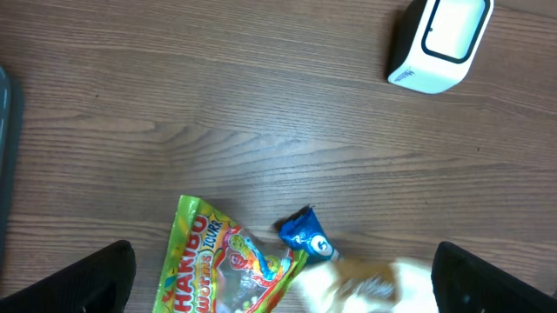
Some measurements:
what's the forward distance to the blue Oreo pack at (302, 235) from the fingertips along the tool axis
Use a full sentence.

The approach-axis offset between the TCP and the blue Oreo pack at (302, 235) is 0.202 m.

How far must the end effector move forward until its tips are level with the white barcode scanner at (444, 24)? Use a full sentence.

The axial distance from the jaws to the white barcode scanner at (444, 24) is 0.312 m.

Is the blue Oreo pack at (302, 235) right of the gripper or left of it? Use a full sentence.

From the hand's current position, the blue Oreo pack at (302, 235) is to the right.

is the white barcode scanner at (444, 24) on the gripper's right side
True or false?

true

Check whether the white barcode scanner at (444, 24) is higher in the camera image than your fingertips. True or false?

True.

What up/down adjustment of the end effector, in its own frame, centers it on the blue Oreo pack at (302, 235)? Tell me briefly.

Go 0.169 m down.

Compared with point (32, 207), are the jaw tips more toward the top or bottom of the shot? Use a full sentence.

The jaw tips are nearer the bottom of the shot than point (32, 207).

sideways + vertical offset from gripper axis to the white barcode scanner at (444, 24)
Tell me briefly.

The gripper should go 0.202 m right and 0.068 m up.

